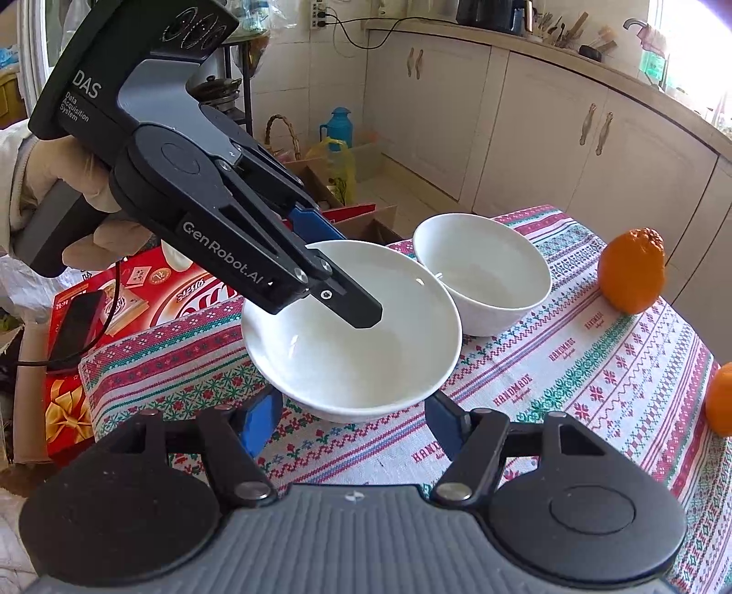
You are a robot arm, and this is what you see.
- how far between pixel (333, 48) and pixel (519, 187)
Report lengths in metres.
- About 1.089 m apart.
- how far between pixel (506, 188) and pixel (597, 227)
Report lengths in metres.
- About 0.373 m apart.
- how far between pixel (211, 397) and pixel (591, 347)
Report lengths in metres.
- About 0.308 m apart.
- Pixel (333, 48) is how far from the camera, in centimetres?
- Roughly 125.7 cm.
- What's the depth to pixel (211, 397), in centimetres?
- Looks like 20.1 cm.
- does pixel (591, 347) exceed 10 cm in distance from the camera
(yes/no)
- yes
